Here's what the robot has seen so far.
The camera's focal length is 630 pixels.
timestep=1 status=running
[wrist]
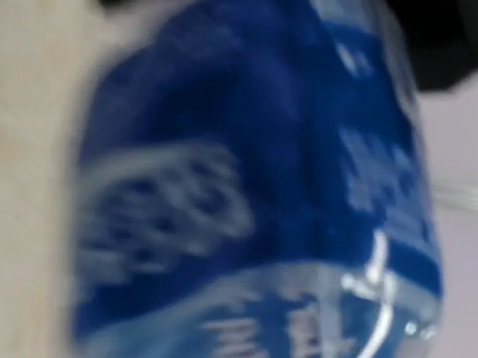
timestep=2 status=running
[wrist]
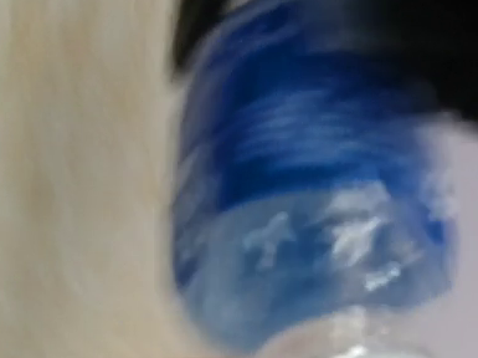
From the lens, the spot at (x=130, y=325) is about 42.4 centimeters away.
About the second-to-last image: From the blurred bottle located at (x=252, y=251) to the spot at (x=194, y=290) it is 1.0 centimeters.
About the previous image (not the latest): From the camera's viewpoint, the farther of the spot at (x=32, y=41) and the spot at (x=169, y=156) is the spot at (x=32, y=41).
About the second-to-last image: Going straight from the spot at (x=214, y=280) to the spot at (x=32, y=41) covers 46.9 centimeters.
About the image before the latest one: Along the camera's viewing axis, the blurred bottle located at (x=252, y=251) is 8.2 centimeters out.
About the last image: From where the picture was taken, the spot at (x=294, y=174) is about 10.6 centimeters away.
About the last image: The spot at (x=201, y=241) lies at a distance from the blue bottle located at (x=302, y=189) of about 2.2 centimeters.
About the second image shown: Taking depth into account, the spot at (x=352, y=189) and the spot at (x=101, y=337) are 32.8 centimeters apart.
